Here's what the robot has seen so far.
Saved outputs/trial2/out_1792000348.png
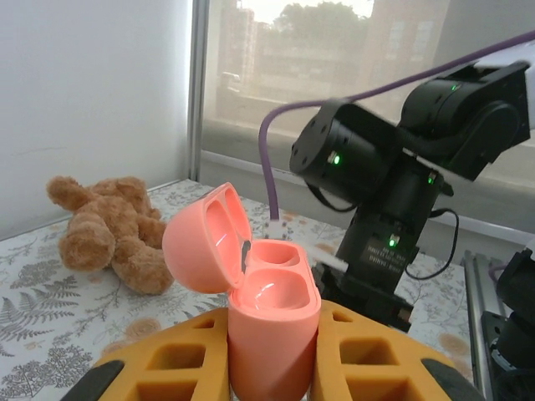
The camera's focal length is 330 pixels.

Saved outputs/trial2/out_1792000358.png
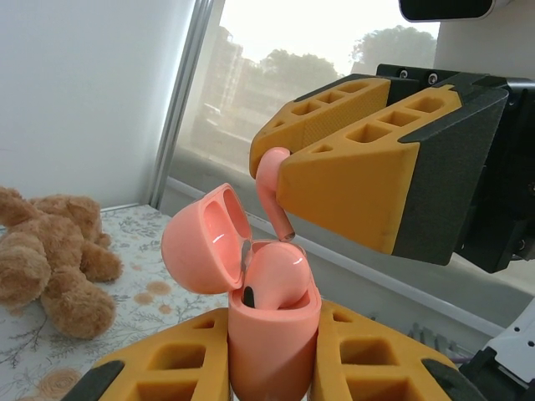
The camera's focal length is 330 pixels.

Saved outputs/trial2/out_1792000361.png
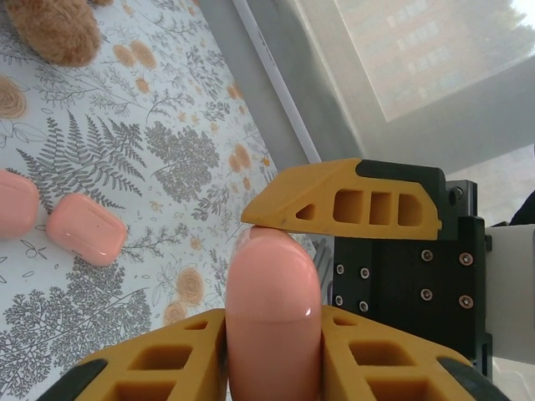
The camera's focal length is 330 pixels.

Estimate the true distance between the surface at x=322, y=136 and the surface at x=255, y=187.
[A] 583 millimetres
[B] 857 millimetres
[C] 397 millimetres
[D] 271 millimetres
[D]
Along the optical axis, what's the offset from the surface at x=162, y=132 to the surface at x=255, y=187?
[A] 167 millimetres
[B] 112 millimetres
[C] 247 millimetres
[A]
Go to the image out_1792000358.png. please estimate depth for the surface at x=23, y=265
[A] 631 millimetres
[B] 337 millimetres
[B]
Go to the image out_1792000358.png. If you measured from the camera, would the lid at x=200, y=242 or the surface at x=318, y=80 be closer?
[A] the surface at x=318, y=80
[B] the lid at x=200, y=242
[B]
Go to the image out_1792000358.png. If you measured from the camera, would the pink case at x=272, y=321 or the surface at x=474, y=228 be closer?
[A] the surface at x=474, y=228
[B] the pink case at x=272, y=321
[B]
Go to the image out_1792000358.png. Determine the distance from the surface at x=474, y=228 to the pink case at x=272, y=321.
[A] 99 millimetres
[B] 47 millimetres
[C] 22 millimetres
[A]
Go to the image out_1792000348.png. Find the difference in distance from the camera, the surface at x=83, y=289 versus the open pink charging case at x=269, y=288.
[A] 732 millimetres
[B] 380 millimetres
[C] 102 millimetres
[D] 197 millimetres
[B]
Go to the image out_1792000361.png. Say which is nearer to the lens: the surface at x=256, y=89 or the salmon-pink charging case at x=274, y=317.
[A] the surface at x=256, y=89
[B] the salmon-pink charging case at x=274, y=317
[B]
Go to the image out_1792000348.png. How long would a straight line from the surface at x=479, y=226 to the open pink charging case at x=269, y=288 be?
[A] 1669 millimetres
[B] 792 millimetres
[B]
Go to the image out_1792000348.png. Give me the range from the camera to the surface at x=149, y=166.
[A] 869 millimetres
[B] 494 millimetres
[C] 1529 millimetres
[A]
